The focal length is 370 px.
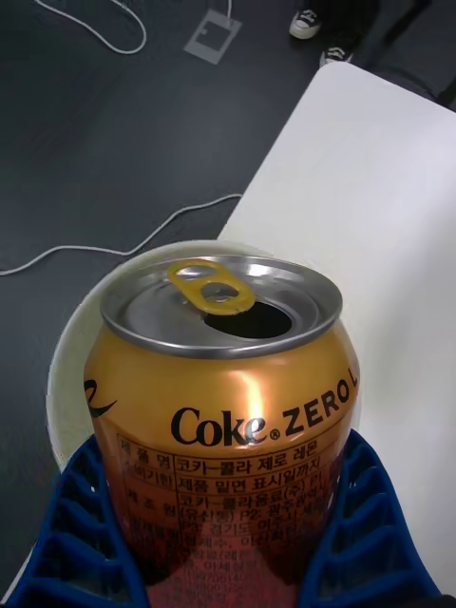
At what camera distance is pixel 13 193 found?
53.95 inches

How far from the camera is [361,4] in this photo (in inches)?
60.95

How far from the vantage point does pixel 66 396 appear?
250 millimetres

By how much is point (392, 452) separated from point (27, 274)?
1.28 m

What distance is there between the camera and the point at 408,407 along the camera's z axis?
48.2 centimetres

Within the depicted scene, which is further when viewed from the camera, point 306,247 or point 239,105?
point 239,105

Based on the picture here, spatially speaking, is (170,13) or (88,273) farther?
(170,13)

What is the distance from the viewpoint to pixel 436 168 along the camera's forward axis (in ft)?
1.83

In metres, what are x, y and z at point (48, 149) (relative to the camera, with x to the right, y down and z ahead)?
(-0.679, -0.598, 1.416)

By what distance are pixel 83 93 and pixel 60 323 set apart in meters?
0.93

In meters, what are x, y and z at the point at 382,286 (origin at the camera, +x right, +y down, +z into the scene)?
(0.216, -0.027, 0.516)

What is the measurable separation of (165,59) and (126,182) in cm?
57.6

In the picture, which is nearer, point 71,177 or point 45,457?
point 45,457

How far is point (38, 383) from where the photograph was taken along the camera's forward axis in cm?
124.1

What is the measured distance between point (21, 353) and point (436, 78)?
196.7 cm

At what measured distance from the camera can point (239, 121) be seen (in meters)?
1.48

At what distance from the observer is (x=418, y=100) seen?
23.04 inches
